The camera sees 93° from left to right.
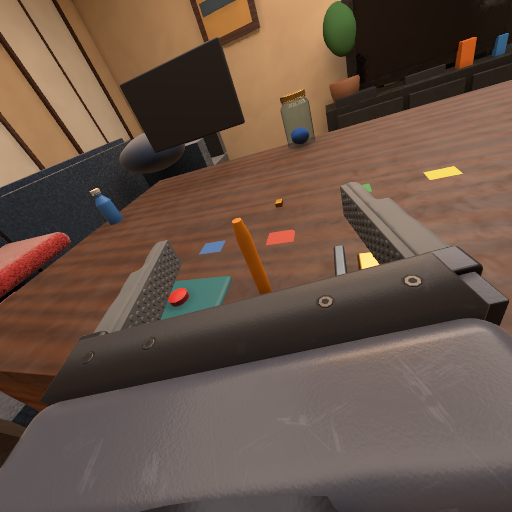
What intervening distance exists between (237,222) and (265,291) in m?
0.10

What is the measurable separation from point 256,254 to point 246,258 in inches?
0.46

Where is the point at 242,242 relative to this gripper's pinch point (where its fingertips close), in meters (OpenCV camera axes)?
(-0.012, 0.004, 0.093)

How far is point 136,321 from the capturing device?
110 millimetres

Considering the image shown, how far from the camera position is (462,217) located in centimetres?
30.4

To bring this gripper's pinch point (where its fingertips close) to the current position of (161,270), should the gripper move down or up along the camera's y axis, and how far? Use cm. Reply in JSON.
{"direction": "down", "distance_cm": 2.7}

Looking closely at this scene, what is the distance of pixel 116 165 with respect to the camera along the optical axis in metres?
2.07

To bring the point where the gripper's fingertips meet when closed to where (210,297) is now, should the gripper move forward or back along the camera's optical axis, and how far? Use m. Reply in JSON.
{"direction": "forward", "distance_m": 0.172}

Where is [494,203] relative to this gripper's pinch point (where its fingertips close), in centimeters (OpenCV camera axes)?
(30.2, -4.8, 15.1)

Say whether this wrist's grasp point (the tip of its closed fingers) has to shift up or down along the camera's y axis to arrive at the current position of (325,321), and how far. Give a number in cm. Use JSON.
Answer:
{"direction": "down", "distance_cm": 3.3}

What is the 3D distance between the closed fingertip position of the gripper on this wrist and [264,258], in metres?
0.21

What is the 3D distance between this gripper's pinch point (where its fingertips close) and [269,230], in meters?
0.28

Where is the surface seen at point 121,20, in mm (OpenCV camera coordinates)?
(-1435, -2513, 2593)

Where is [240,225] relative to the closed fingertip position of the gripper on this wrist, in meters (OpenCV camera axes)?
(-0.014, -0.012, 0.085)

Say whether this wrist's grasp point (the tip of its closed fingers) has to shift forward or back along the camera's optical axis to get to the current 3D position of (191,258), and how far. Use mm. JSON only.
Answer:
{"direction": "forward", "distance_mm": 283}

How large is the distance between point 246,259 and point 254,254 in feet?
0.04

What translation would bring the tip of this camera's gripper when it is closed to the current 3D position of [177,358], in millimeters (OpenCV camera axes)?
(-18, 44, -93)

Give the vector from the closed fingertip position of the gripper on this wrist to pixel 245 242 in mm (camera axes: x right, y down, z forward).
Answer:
(-9, 4, 93)

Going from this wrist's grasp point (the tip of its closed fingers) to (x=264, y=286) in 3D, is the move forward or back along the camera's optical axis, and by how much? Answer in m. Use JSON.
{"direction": "forward", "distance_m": 0.129}

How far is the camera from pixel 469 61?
199.2 centimetres
